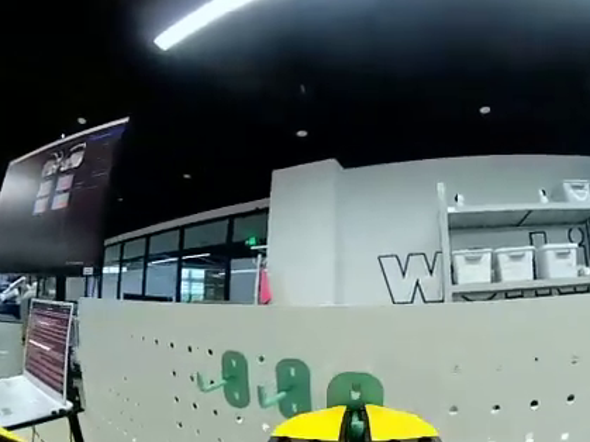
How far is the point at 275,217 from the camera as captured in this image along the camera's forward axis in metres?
3.043

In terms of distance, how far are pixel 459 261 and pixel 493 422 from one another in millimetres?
1972

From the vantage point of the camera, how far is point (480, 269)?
5.655 feet

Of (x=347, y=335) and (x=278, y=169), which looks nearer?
(x=347, y=335)

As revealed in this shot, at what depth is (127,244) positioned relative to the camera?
5.162m

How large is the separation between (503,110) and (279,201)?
2.315m

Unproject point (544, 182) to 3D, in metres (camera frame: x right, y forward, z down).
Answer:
(2.308, 2.093, -0.484)

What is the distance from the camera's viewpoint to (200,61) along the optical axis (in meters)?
1.948

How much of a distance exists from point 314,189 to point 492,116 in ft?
5.969

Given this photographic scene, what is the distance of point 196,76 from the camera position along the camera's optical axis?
2098 millimetres

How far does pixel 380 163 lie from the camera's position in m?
2.981

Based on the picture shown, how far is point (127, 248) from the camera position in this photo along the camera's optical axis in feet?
16.827

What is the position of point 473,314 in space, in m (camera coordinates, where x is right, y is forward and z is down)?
(0.098, 0.138, 0.050)

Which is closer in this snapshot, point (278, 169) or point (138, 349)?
point (138, 349)

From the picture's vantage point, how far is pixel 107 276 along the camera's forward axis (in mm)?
5170

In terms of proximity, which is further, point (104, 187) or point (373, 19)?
point (373, 19)

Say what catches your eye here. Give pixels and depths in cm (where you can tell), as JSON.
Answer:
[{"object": "green hook", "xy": [358, 392], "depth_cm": 11.0}, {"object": "laptop", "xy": [48, 349]}, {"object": "dark monitor", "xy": [58, 196]}, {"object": "plate", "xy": [559, 401], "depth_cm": 9.5}]

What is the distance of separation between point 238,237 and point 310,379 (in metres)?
3.892
